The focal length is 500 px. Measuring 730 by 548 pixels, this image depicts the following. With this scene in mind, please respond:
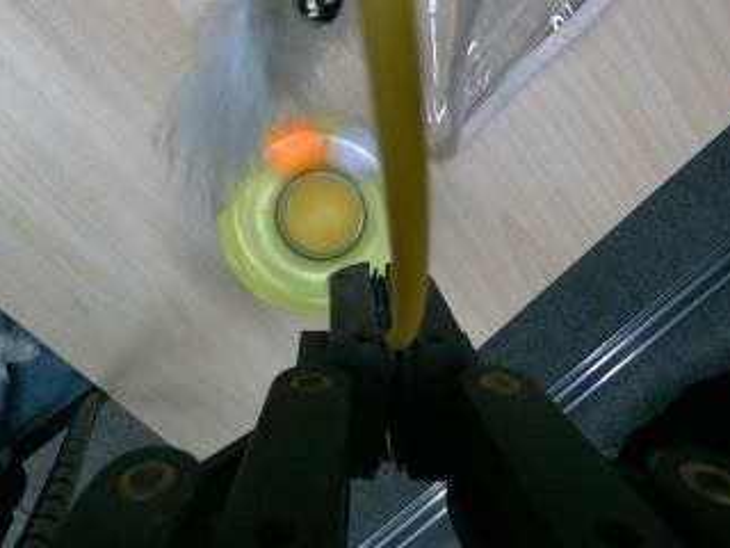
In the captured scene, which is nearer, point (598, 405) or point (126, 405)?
point (126, 405)

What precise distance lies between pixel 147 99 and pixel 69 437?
355 mm

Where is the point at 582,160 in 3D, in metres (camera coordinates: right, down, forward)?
(0.134, -0.070, 0.313)

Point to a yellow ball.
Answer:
[322, 213]

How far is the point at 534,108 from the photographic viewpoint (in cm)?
30.0

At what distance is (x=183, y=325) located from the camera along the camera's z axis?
29.4 cm

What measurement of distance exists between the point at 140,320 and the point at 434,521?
101.5 centimetres

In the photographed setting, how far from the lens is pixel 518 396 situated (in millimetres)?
69

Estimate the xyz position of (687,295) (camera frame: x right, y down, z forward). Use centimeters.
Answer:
(69.1, 4.7, 110.3)

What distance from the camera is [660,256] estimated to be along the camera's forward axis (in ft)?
3.539

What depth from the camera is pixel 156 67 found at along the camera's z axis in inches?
10.06

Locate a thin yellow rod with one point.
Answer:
(398, 160)

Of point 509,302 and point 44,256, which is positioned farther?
point 509,302

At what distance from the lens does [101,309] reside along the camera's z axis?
282 millimetres

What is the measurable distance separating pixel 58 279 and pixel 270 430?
269 millimetres

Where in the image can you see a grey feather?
(215, 78)

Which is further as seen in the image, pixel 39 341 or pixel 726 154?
pixel 726 154

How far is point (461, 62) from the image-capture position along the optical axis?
285 millimetres

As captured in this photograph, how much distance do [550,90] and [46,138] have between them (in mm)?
286

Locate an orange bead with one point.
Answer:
[295, 144]

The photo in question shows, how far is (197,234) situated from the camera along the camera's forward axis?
0.924 ft
